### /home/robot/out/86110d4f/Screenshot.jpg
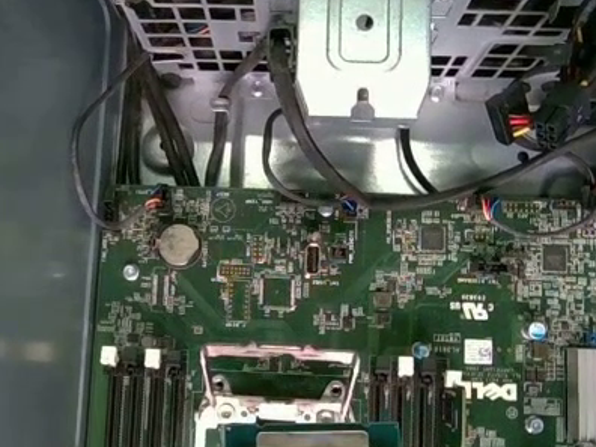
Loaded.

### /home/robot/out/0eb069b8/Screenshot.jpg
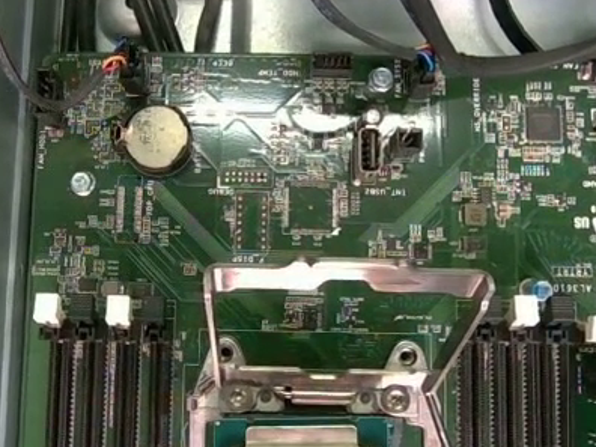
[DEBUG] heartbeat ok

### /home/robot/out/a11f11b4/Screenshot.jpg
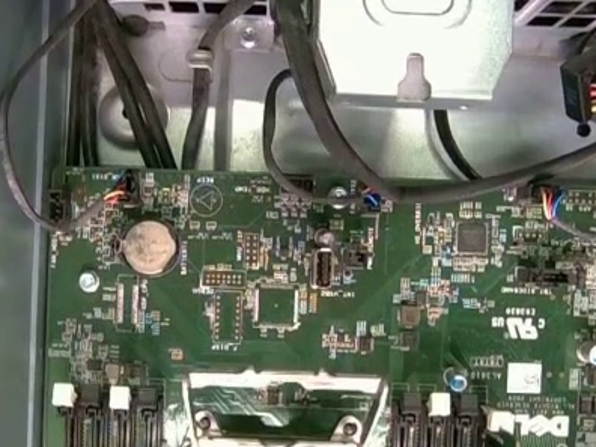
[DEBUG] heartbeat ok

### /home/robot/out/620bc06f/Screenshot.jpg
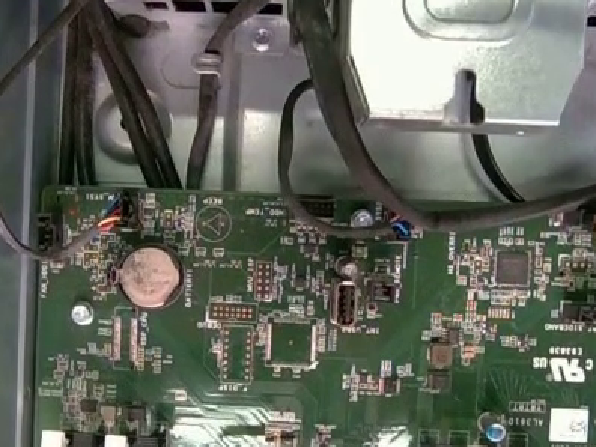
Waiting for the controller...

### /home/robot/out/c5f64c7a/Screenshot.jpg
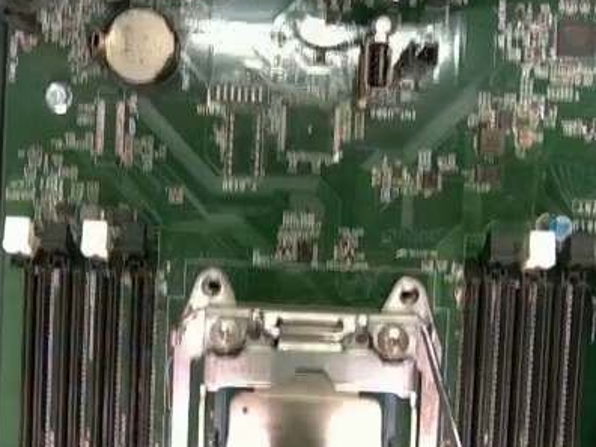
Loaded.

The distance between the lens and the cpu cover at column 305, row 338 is 16 centimetres.
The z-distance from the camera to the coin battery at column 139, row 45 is 16 centimetres.
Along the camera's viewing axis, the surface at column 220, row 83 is 17 centimetres out.
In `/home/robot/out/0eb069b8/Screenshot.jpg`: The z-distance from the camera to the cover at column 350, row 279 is 19 centimetres.
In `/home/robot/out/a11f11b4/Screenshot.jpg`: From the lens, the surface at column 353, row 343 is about 23 centimetres away.
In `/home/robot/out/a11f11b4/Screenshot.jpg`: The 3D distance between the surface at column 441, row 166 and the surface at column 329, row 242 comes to 6 centimetres.
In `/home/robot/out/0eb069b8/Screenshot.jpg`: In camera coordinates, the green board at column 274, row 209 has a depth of 19 centimetres.
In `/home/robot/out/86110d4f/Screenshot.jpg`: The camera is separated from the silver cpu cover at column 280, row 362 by 28 centimetres.
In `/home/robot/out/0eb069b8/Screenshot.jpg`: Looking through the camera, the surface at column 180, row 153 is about 18 centimetres away.
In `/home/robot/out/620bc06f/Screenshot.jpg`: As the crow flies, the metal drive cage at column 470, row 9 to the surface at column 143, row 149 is 13 centimetres.
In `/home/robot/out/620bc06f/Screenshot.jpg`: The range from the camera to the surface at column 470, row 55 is 12 centimetres.
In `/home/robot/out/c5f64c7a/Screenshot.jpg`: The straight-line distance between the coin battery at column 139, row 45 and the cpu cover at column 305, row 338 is 9 centimetres.
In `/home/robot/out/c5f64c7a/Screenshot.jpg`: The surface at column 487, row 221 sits 17 centimetres from the camera.
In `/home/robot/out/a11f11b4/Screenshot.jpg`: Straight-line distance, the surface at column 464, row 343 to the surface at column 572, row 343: 4 centimetres.
